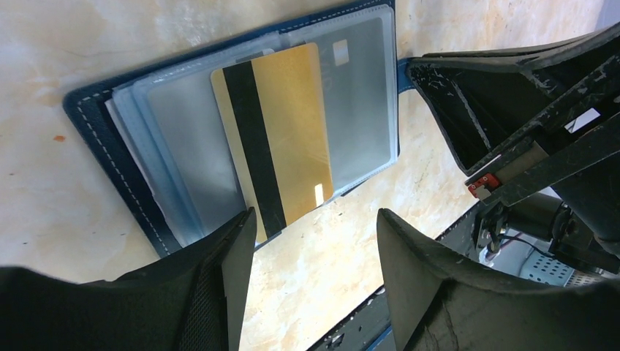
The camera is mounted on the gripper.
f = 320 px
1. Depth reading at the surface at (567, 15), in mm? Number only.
395
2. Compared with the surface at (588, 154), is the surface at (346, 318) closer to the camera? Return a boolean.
false
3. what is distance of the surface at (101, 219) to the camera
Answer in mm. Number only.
118
